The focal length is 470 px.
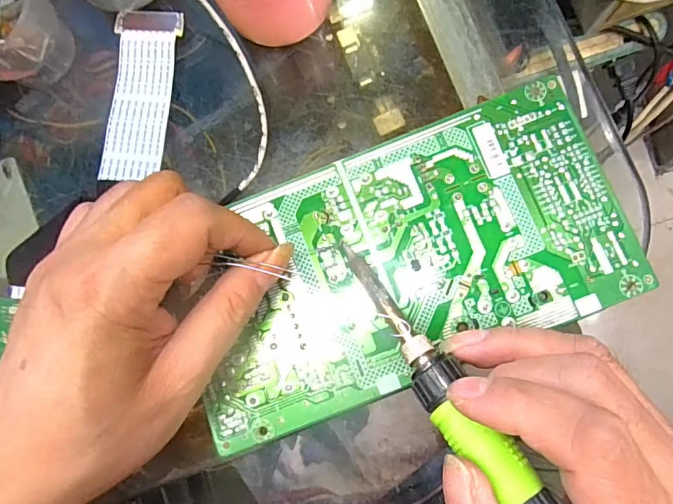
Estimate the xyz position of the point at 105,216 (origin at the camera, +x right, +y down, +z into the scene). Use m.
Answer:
(-0.090, -0.014, 0.189)

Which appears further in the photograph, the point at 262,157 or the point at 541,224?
the point at 262,157

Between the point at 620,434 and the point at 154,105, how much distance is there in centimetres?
26.6

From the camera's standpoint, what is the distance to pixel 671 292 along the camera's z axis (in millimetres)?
1019

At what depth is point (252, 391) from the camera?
0.220m

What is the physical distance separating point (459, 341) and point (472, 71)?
5.95 inches

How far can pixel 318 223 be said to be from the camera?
229 mm

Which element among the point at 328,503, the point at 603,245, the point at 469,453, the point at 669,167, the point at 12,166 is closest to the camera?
the point at 469,453

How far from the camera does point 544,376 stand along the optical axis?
157 millimetres

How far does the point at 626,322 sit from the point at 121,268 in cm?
115.6

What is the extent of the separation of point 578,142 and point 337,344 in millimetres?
151

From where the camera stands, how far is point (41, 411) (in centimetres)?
16.3

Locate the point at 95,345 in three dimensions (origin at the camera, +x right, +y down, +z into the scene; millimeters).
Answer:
(-81, 31, 162)

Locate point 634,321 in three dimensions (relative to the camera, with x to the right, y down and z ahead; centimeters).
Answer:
(68.7, 16.1, 103.7)

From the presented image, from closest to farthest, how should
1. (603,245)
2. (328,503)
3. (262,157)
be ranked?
(603,245)
(262,157)
(328,503)

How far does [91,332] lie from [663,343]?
1208 mm

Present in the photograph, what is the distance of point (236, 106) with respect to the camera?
26.3 cm

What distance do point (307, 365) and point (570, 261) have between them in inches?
5.18

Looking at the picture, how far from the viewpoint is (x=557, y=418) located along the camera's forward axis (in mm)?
137

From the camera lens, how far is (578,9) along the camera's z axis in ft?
1.207

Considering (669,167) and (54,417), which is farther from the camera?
(669,167)

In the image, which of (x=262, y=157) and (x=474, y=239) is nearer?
(x=474, y=239)

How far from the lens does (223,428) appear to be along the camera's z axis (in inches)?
8.65
